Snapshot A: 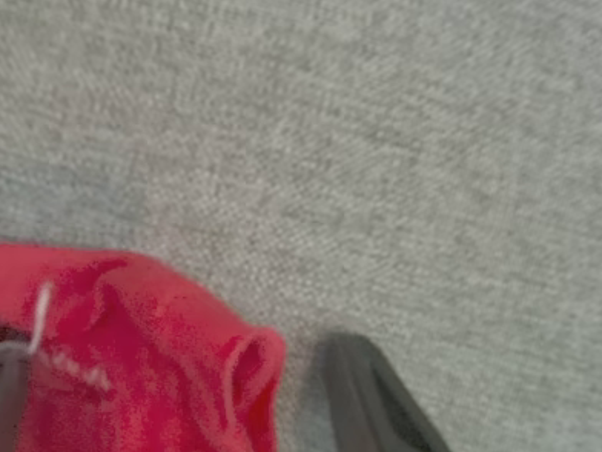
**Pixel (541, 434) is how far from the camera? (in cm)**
About 11.2cm.

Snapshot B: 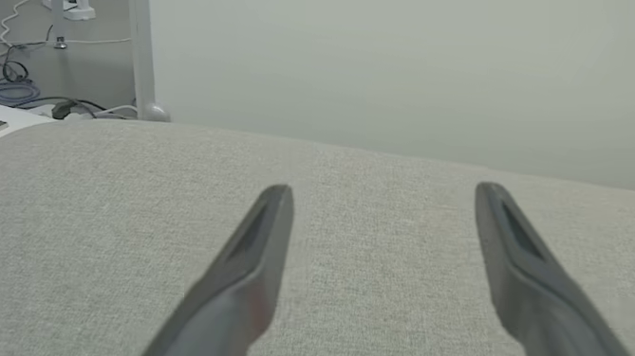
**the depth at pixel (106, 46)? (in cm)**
That's 158.9cm.

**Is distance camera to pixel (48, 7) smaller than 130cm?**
No.

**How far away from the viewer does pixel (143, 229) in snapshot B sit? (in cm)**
Looks like 33.3cm.

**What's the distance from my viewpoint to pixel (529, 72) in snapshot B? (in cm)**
Estimated at 62.2cm.

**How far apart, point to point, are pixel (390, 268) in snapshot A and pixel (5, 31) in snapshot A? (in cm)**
5.9cm

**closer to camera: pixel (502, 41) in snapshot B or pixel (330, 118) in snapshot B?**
Closer: pixel (502, 41) in snapshot B

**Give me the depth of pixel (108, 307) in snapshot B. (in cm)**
I'd estimate 27.8cm.

